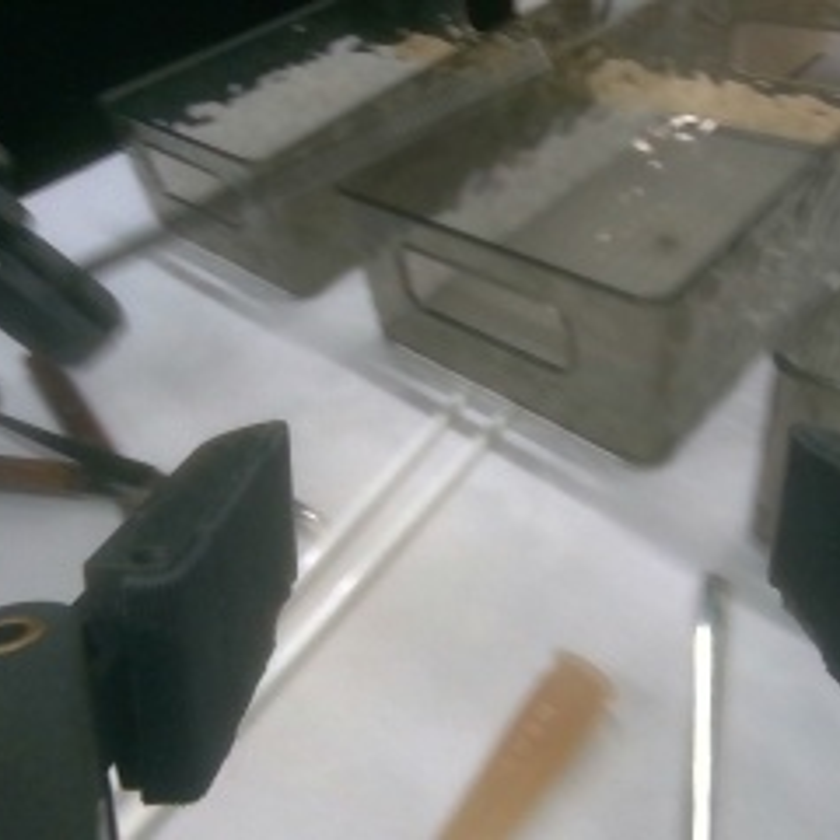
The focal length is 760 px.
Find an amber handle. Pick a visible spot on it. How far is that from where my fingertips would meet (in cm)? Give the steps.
Where the fingertips would meet: at (525, 465), depth ≈ 11.2 cm
Amber handle: at (561, 712), depth ≈ 20.1 cm
Forward = object depth - fingertip depth = 20.1 - 11.2 = 8.9 cm
Right of the fingertips ≈ 1.7 cm
Down from the fingertips ≈ 7.1 cm
Straight-line distance = √(forward² + right² + down²) = √(8.9² + 1.7² + 7.1²) = 11.5 cm
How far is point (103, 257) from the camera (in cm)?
44.5
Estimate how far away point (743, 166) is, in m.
0.414
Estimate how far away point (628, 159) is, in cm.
43.8
